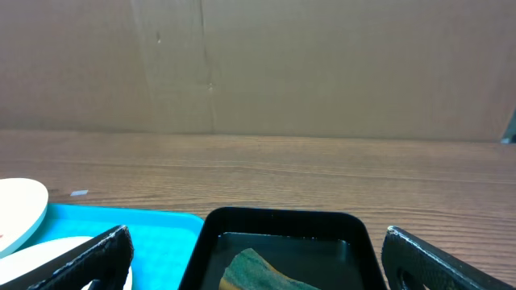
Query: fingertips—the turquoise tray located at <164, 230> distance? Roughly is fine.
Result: Distance from the claw tips to the turquoise tray located at <164, 230> is estimated at 30 centimeters.
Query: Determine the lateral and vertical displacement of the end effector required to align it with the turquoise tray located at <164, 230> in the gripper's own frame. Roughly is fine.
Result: The sideways and vertical offset from the gripper's axis to the turquoise tray located at <164, 230> is 13 centimeters left and 18 centimeters down.
